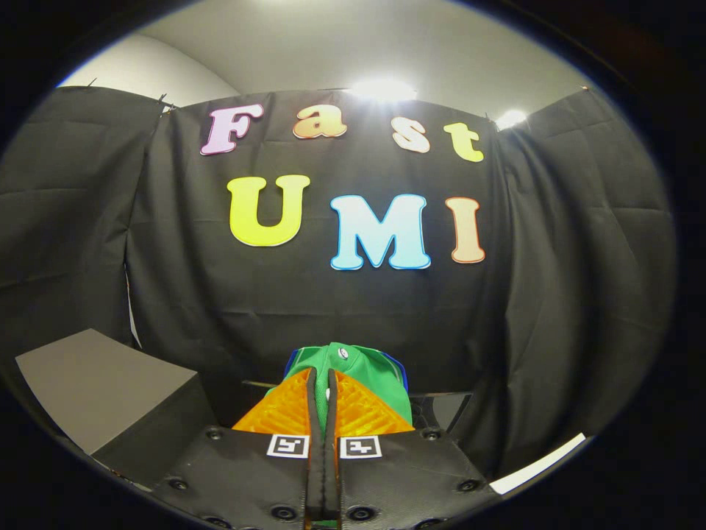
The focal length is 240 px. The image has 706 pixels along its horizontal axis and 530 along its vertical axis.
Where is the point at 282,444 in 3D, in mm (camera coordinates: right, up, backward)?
(-21, -66, -53)

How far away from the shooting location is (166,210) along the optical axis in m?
0.728

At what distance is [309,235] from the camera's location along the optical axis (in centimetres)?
83.5

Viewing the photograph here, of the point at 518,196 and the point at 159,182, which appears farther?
the point at 518,196

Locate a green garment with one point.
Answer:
(367, 372)

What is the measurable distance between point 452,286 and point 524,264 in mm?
319

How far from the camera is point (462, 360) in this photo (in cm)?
88.0

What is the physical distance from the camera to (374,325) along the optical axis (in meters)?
0.822

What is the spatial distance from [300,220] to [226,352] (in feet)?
2.161

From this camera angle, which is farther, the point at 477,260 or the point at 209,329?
the point at 477,260

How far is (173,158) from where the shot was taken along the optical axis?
0.730 metres

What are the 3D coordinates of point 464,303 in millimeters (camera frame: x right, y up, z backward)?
(442, -168, -867)

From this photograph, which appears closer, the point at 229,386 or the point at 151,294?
the point at 151,294

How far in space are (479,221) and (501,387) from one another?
2.517 ft

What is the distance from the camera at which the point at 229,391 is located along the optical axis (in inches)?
30.94

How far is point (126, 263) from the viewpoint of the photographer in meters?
0.655

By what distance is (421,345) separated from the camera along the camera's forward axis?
840 mm

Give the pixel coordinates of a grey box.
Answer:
(98, 386)

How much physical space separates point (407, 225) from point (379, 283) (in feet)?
0.819
